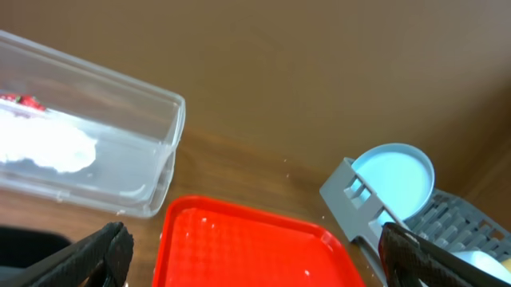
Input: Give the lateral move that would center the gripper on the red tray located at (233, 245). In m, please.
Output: That's 0.030 metres to the left.
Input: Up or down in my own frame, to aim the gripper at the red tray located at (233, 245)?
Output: It's down.
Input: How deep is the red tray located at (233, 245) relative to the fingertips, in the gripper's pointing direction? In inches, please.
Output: The red tray located at (233, 245): 7.3 inches.
